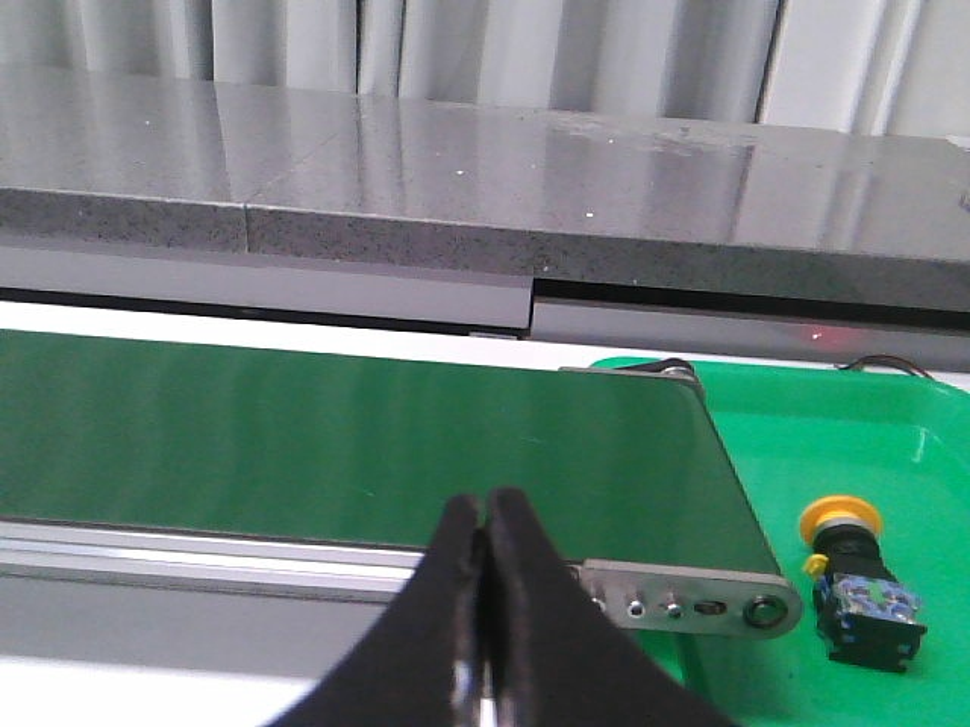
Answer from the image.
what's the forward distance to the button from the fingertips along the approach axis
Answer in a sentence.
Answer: Moving straight along its axis, the tool tip reaches the level of the button after 174 millimeters.
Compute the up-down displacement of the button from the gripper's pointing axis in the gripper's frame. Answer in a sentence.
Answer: On the wrist cam picture, the button is away from where the fingers aim, vertically, by 139 millimeters down.
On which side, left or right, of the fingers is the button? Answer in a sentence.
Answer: To grasp the button, the jaws have to slide right.
